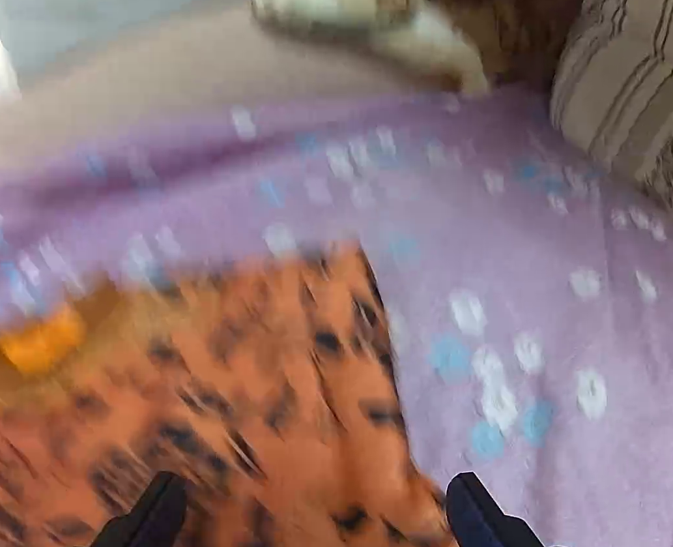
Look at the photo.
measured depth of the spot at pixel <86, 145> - 37 centimetres
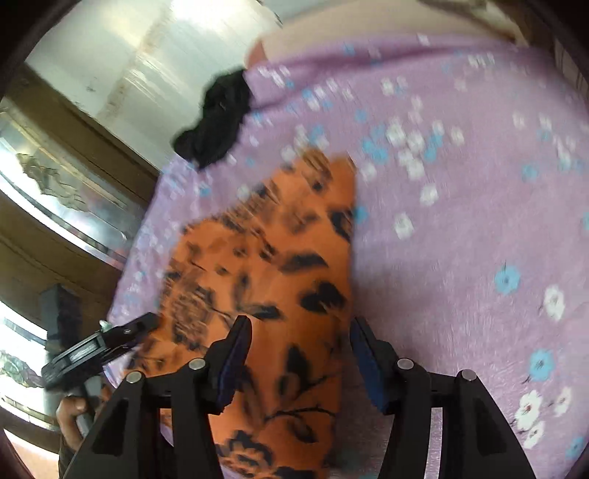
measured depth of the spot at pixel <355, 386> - 12 centimetres
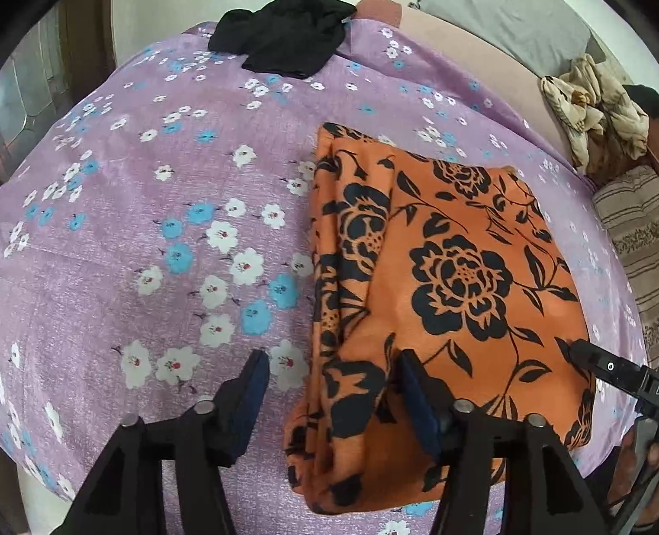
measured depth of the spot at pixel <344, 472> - 8 centimetres
